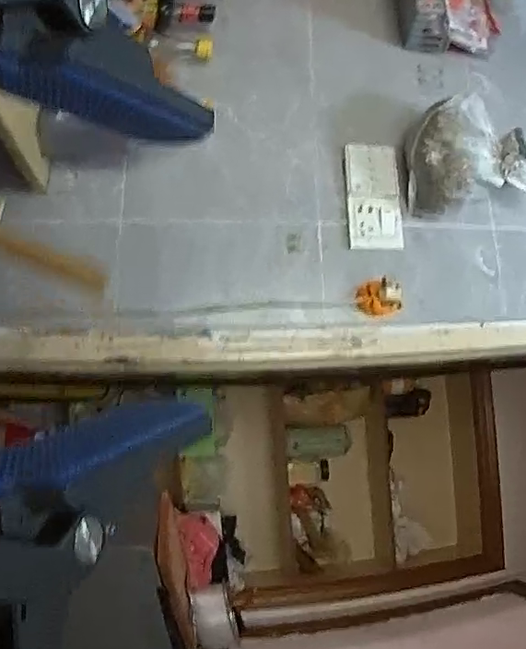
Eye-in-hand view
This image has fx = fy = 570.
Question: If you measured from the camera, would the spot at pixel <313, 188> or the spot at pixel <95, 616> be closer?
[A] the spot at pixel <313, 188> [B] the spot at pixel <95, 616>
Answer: A

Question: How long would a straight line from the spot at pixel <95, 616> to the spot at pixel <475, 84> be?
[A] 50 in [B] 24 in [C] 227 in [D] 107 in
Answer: A

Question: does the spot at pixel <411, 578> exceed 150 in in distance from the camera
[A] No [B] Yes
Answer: A

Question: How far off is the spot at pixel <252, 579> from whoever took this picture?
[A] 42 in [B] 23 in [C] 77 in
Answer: C

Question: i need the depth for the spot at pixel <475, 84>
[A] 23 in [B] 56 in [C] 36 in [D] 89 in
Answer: C

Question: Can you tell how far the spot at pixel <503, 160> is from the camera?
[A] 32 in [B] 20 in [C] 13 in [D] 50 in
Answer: A

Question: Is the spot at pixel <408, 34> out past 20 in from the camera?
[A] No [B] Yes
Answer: B

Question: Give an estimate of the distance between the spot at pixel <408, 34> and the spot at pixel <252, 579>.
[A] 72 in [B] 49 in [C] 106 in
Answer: A

